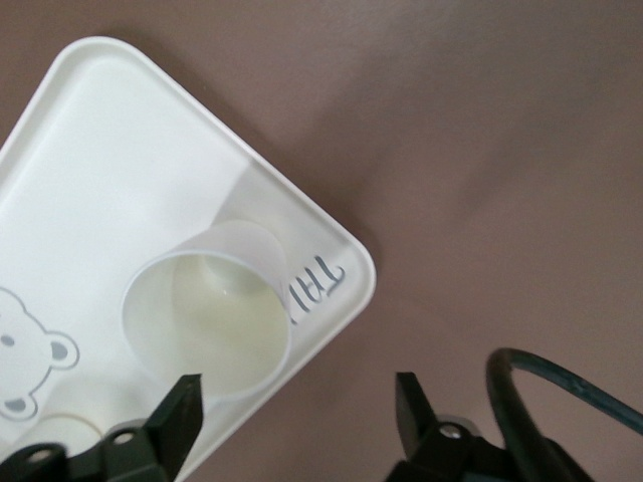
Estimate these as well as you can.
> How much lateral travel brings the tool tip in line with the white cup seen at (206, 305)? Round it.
Left 6 centimetres
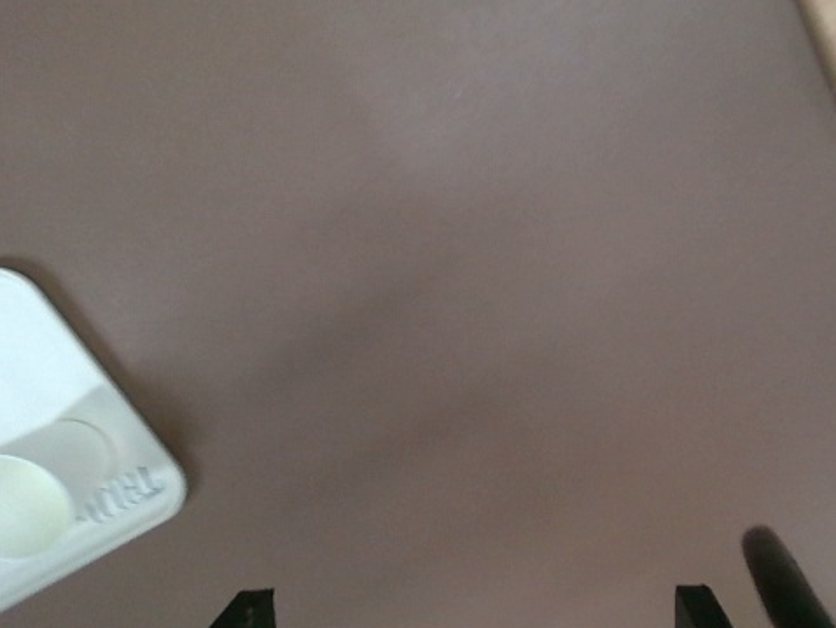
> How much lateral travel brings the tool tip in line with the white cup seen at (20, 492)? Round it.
Left 32 centimetres
